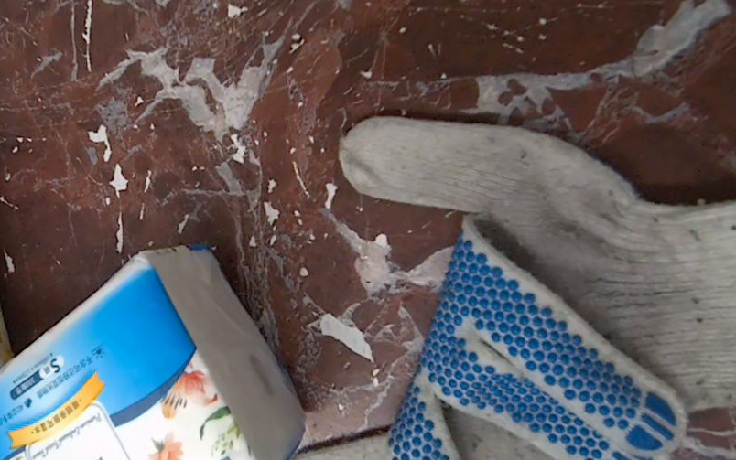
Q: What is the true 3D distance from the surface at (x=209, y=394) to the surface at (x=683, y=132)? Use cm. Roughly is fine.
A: 19 centimeters
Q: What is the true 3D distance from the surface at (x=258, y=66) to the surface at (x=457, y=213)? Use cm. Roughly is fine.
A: 11 centimeters
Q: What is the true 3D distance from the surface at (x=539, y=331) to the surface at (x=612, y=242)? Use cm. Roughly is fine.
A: 4 centimeters
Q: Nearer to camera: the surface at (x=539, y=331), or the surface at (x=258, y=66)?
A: the surface at (x=539, y=331)
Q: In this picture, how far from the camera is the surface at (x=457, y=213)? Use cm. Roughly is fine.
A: 27 centimeters
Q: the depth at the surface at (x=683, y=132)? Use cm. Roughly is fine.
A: 25 centimeters
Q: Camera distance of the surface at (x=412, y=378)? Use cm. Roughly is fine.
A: 27 centimeters
